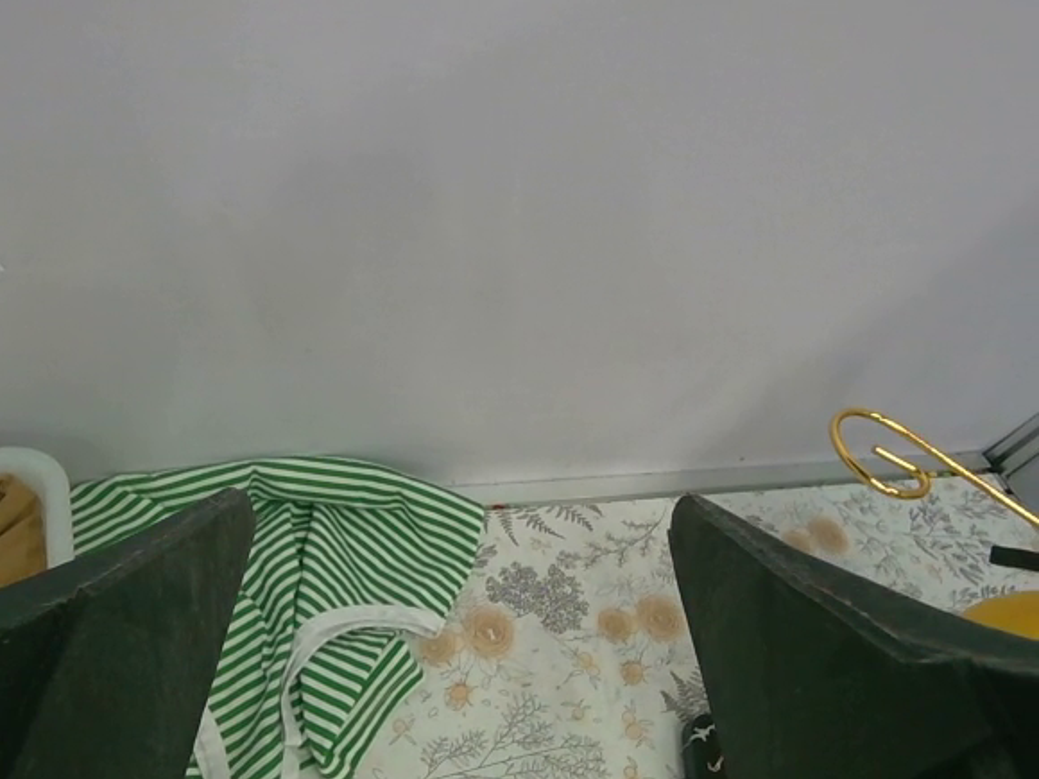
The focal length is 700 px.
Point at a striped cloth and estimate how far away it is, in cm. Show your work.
Position in the image: (364, 550)
Endpoints: (271, 460), (305, 762)
Size in the image = sqrt((305 - 271)^2 + (762 - 460)^2) = 304 px
Physical size: about 21.5 cm
Depth = focal length * physical size / size in the image = 700 * 21.5 / 304 = 49.5 cm
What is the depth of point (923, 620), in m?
0.082
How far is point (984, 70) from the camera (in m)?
0.389
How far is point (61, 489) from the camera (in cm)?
43.0
